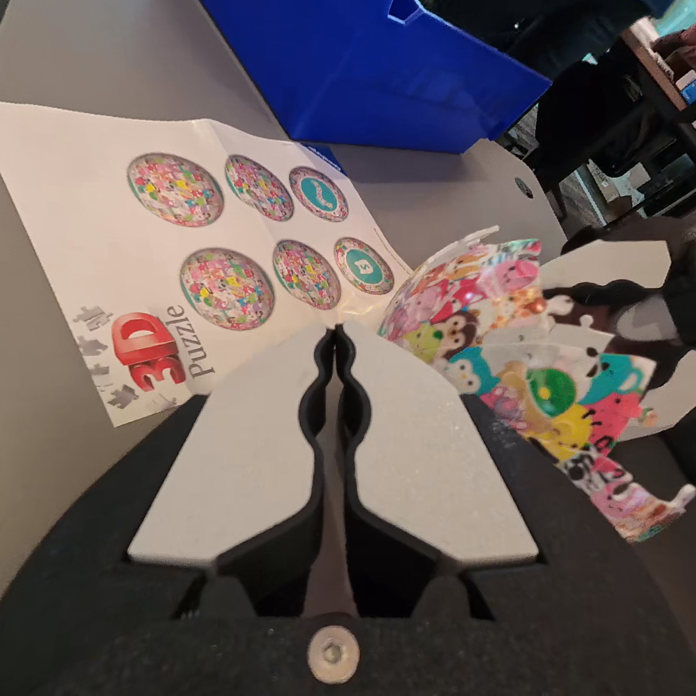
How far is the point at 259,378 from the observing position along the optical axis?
100 mm

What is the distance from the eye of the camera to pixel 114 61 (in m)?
0.23

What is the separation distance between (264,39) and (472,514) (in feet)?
1.04

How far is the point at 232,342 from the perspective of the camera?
0.617ft

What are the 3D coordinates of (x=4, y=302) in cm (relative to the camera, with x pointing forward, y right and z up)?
(14.2, -11.6, 1.5)

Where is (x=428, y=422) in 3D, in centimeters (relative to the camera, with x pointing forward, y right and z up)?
(8.8, 1.7, -1.6)

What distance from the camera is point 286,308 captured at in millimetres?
215

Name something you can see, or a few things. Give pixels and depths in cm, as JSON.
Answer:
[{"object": "blue bin", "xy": [326, 16], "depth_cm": 24.3}, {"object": "folded instruction sheet", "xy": [189, 246], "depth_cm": 20.0}]

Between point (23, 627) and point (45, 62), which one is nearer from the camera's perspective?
point (23, 627)

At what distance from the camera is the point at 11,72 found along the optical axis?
7.40 inches

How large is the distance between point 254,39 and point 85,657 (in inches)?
13.26

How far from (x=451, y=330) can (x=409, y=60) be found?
0.23 metres

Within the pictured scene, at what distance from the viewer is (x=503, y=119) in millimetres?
442

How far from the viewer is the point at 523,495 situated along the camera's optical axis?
0.238ft

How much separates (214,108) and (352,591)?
0.898ft

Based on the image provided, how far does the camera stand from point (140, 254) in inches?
7.19
